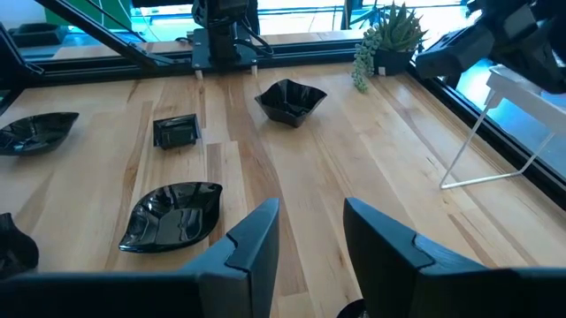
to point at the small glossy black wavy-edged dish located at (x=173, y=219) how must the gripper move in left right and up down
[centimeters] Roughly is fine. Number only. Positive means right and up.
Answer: (-13, -11)
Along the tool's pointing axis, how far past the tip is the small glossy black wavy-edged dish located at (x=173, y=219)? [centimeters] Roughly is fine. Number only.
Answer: 17
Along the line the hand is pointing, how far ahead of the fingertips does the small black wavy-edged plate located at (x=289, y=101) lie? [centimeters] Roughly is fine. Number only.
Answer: 39
